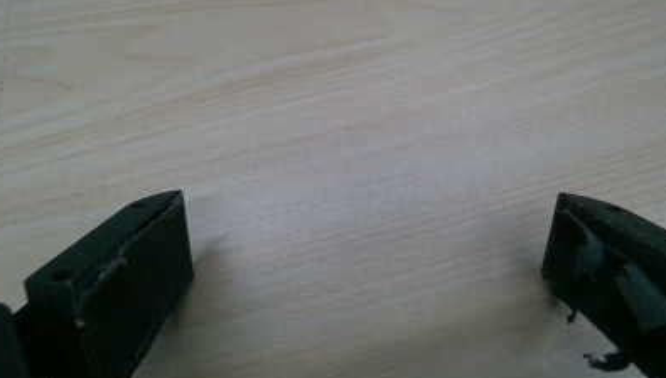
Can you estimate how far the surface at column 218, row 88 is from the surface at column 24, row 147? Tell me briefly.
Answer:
Roughly 6.9 cm.
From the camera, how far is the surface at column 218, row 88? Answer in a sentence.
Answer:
The surface at column 218, row 88 sits about 13.2 cm away.
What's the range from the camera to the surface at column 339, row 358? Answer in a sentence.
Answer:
The camera is 9.6 cm from the surface at column 339, row 358.
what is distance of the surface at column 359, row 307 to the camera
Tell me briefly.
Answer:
Approximately 10.1 cm.
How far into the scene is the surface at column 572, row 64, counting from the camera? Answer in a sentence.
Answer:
The depth is 12.8 cm.
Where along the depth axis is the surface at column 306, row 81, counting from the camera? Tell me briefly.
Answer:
About 13.1 cm.
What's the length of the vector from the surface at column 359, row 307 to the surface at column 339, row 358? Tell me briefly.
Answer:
Around 1.4 cm, point to point.
